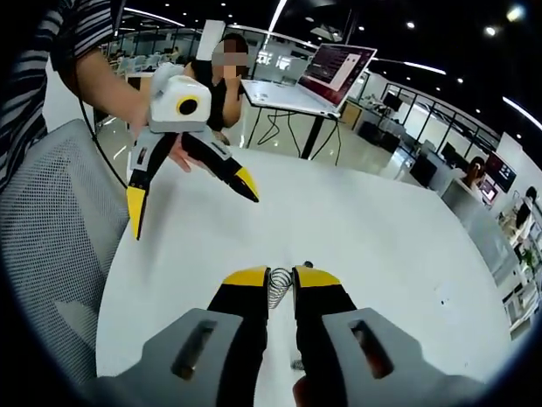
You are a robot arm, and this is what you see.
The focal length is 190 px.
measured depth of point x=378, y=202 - 19.9 inches
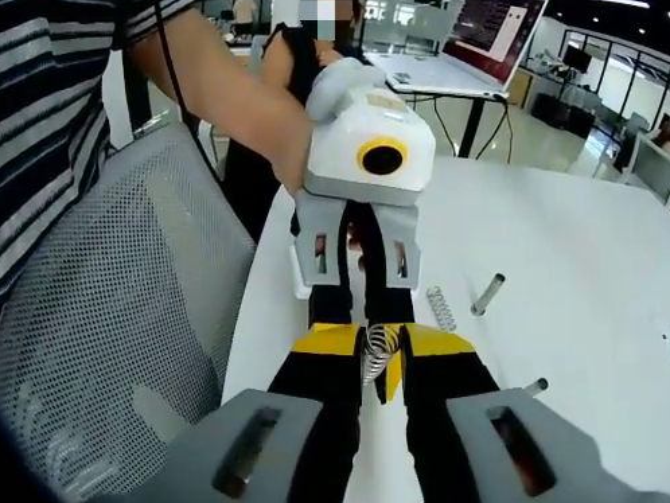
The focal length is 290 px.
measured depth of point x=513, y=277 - 12.9 inches
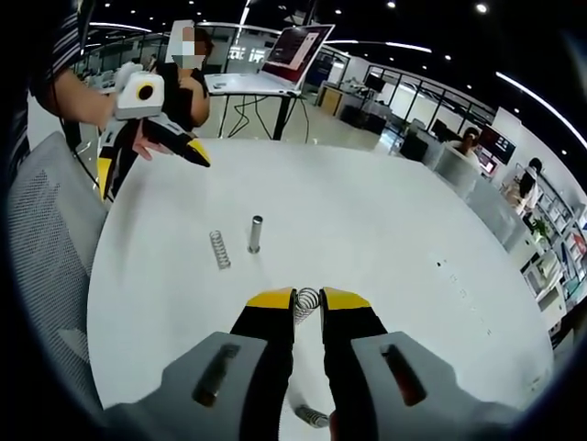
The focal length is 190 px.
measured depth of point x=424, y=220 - 19.2 inches
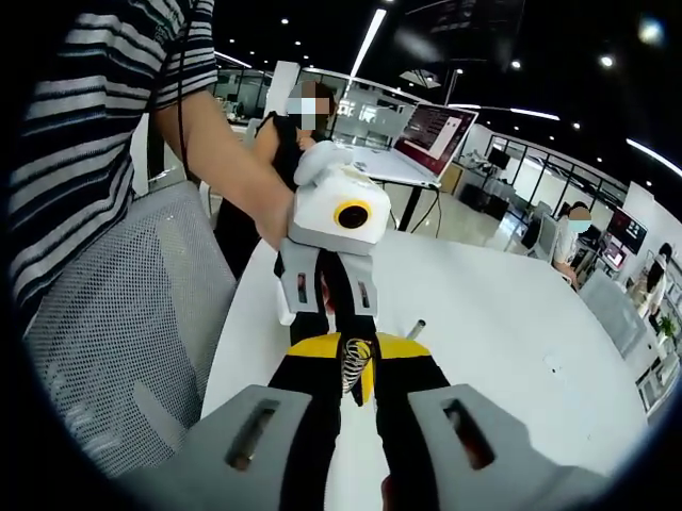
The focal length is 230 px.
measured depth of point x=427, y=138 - 26.7 inches
